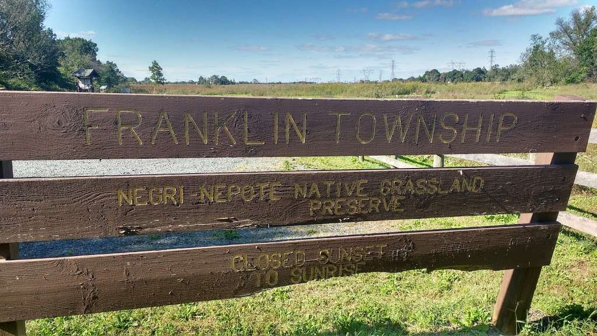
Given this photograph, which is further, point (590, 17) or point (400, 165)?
point (590, 17)

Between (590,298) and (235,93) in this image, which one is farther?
(235,93)

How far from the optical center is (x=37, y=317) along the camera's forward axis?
1994 millimetres

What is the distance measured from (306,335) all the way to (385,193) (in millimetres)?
1252

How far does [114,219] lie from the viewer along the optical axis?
1.92m

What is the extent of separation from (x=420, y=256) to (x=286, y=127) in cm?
126

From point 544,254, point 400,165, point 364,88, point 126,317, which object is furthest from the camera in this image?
point 364,88

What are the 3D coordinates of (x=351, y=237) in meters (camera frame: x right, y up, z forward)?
(0.34, -0.44, 2.29)

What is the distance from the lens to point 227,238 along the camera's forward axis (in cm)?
522

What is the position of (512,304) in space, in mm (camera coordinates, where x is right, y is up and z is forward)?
(1642, -1046, 2768)

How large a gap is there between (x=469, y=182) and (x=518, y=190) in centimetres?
37

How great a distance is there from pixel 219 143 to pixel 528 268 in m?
2.41

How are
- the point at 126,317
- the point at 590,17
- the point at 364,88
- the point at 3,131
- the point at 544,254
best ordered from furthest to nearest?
1. the point at 590,17
2. the point at 364,88
3. the point at 126,317
4. the point at 544,254
5. the point at 3,131

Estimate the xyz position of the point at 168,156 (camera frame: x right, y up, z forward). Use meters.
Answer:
(-0.69, 0.06, 1.90)

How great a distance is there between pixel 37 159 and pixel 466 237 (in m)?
2.57

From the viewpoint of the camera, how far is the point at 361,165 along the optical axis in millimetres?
9922

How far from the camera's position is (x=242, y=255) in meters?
2.14

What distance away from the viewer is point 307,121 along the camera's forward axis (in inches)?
80.9

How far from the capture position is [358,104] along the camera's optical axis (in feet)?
6.89

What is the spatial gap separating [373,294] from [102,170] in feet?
28.8

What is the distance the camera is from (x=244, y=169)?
9594 millimetres

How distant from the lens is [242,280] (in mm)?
2184

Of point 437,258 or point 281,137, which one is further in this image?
point 437,258
